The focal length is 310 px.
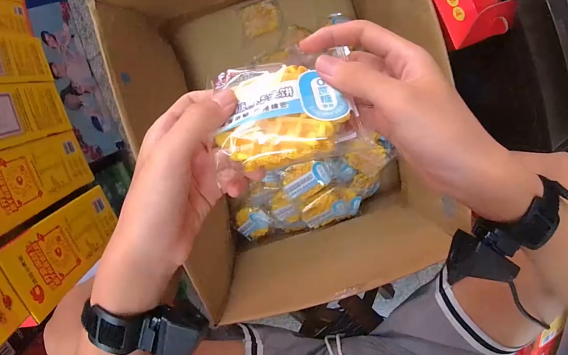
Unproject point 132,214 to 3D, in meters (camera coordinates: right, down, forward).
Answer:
(-0.094, 0.024, 0.175)

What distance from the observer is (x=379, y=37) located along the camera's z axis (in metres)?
0.187

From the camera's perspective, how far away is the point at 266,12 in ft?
1.920

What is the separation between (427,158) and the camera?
168 millimetres

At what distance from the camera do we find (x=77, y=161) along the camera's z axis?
486mm

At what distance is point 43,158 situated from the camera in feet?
1.277

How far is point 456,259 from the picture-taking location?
202 millimetres

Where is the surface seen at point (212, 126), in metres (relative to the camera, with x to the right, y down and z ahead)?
(-0.044, -0.031, 0.184)

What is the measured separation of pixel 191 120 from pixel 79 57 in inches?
26.12

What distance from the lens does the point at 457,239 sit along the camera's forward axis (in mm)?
209

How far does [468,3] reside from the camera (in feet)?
1.149

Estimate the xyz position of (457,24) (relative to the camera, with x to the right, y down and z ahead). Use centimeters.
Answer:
(26.1, -22.2, 36.5)

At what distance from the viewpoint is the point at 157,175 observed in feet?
0.555
